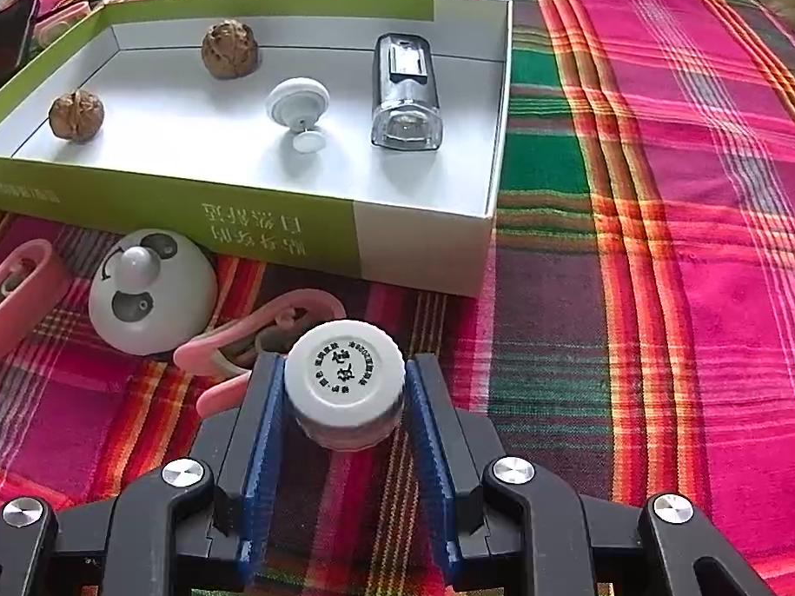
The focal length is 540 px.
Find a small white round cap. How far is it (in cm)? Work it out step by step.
Location: (346, 368)
Endpoints: (286, 385), (403, 385)
Size in the image = 403 - 286 = 117 px
Physical size: about 2.5 cm
Distance from the camera = focal length * physical size / size in the image = 540 * 2.5 / 117 = 11.5 cm
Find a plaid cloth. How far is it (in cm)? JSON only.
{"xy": [723, 306], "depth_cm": 14.5}
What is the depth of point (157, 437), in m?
0.142
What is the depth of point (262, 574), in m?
0.113
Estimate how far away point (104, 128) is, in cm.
25.1
